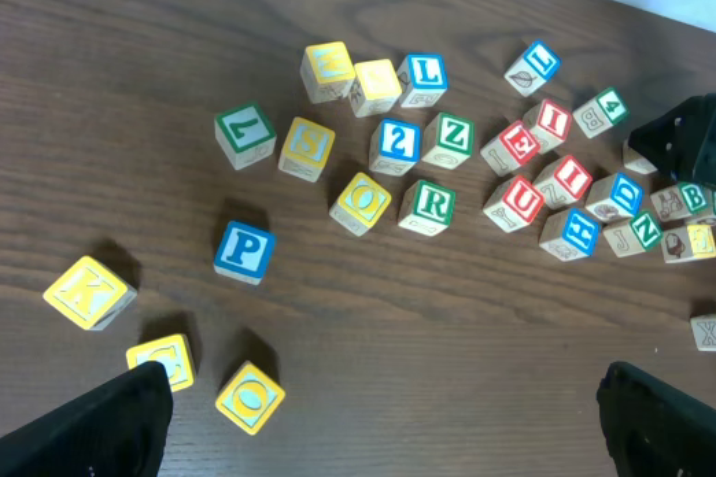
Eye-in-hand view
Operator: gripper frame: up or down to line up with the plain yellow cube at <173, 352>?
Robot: down
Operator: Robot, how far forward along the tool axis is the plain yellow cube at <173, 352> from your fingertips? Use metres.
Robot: 0.122m
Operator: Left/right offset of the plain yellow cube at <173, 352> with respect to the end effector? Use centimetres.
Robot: left: 11.6cm
